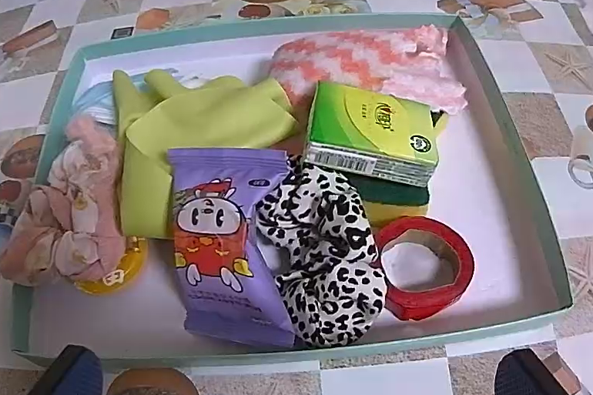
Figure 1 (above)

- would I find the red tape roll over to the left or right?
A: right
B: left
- A
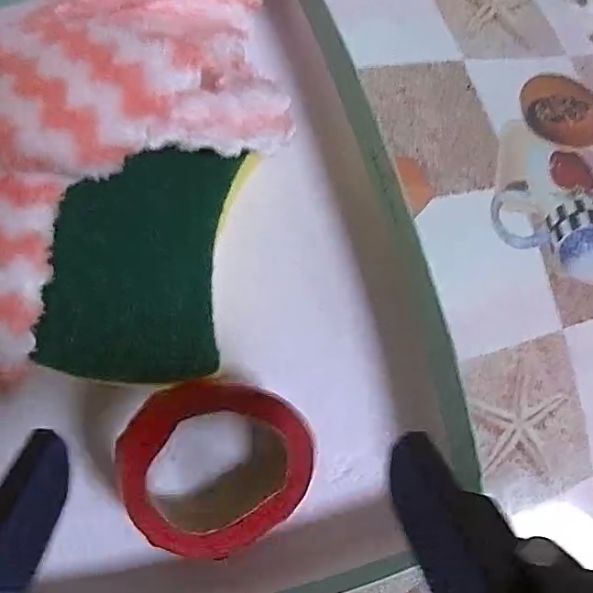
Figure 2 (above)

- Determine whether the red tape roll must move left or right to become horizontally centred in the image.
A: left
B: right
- B
